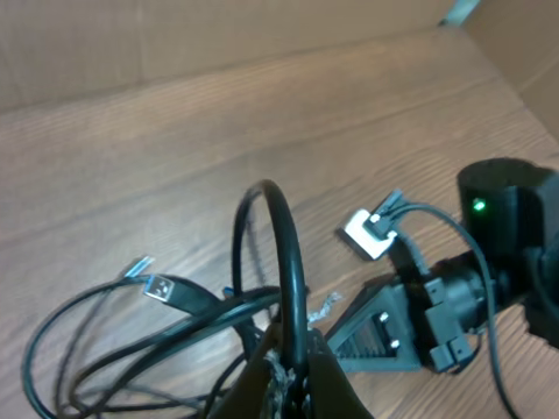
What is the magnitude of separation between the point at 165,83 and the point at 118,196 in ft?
0.638

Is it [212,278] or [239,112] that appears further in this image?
[239,112]

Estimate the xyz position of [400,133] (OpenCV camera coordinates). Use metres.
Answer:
(0.211, -0.134, 0.652)

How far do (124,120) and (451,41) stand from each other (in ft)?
2.347

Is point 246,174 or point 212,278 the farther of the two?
point 246,174

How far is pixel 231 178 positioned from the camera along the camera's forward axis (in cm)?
52.3

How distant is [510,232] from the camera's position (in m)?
0.268

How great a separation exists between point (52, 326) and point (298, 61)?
53.2cm

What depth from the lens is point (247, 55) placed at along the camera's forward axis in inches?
23.99

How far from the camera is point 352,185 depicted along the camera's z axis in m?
0.574

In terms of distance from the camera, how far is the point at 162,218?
1.556 feet

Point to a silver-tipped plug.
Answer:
(160,288)

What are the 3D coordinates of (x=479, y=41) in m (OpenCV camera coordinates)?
(0.461, -0.389, 0.843)

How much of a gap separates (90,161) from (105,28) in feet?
0.518

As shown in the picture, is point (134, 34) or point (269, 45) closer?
point (134, 34)

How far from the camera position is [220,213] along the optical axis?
0.497 meters

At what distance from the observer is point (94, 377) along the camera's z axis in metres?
0.385

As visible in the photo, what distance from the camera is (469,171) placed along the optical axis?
0.293m
